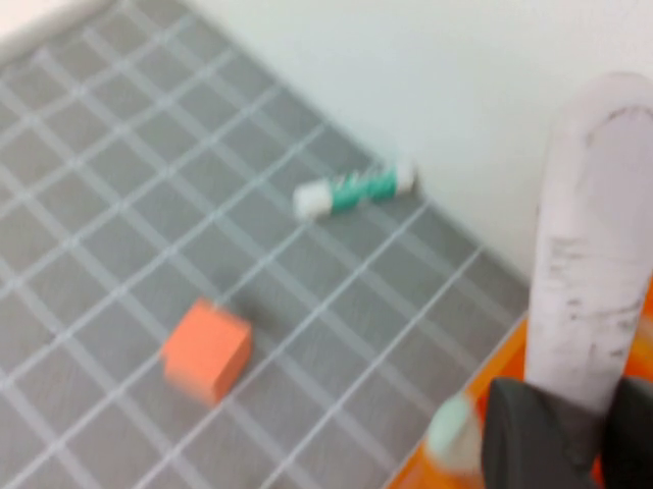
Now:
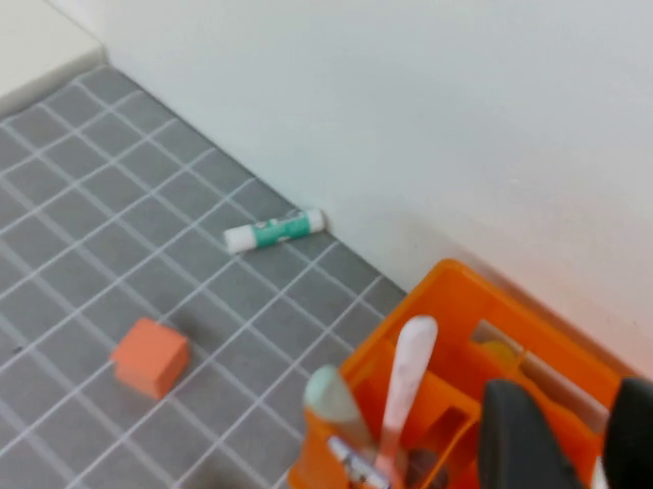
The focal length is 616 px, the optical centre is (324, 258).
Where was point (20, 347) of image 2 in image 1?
[54, 336]
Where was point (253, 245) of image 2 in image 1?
[329, 206]
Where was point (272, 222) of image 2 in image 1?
[353, 176]
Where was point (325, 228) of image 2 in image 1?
[414, 186]
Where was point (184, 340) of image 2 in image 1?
[246, 331]
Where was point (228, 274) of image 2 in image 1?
[298, 244]
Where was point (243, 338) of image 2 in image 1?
[316, 325]
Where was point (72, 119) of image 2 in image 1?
[119, 48]
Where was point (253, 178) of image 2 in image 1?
[328, 122]
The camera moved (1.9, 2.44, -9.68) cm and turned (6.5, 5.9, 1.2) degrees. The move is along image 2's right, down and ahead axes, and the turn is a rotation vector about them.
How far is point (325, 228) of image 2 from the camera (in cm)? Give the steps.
Same point in image 1: (414, 186)
Lens distortion: small
Corrected for the turn = (414, 186) rotated by (-6.5, -5.9, -1.2) degrees = (349, 255)
Parallax in y = 255 - 228 = 27 px
Pixels from centre = 255 - 258 = -3 px
Depth = (focal length * move down - pixels from centre * move ahead) / parallax = (616 * 2.44 - (-3) * (-9.68)) / 27 = (1503.04 - 29.04) / 27 = 1474 / 27 = 54.6 cm
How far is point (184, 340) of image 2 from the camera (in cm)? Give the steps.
Same point in image 1: (246, 331)
Lens distortion: small
Corrected for the turn = (246, 331) rotated by (-6.5, -5.9, -1.2) degrees = (180, 408)
Parallax in y = 408 - 340 = 68 px
Pixels from centre = 408 - 258 = 150 px
Depth = (focal length * move down - pixels from centre * move ahead) / parallax = (616 * 2.44 - 150 * (-9.68)) / 68 = (1503.04 - (-1452)) / 68 = 2955.04 / 68 = 43.5 cm
